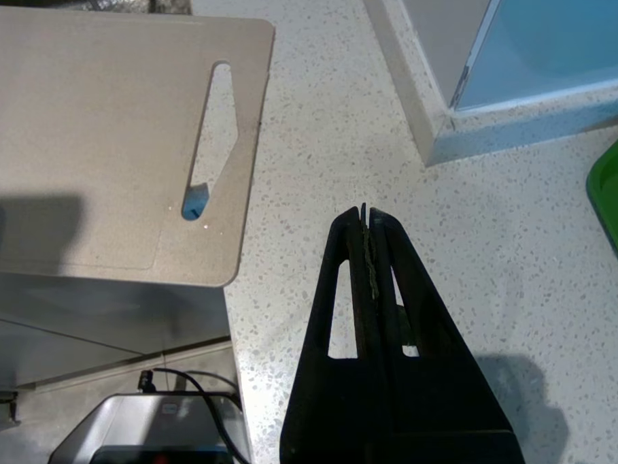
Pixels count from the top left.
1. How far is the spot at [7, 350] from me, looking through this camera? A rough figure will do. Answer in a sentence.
In this image, the depth of the spot at [7, 350] is roughly 0.73 meters.
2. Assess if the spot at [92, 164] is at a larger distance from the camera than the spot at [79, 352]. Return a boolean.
False
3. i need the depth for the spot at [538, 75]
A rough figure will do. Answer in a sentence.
In camera coordinates, the spot at [538, 75] has a depth of 0.27 meters.
